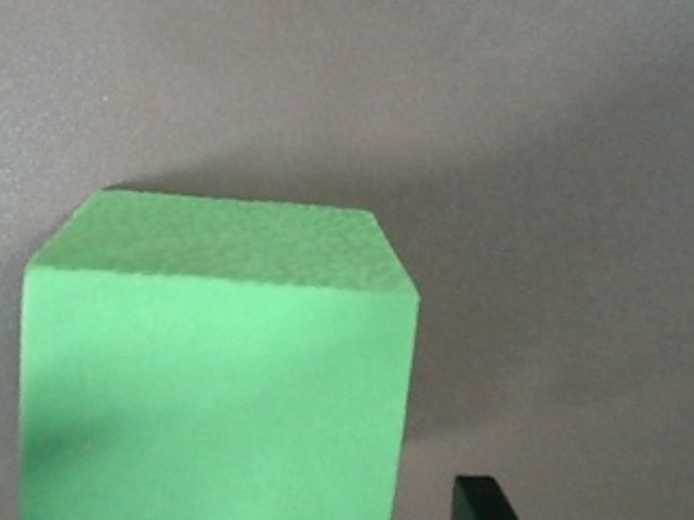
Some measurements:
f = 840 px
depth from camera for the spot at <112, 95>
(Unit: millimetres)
About 174mm
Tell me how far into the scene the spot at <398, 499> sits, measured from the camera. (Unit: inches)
About 8.0in
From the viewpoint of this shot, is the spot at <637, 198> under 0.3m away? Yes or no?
Yes
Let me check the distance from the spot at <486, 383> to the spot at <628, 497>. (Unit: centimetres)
About 4.5cm
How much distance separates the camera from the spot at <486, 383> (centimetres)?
About 19.7cm
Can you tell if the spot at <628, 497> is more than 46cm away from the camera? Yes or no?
No
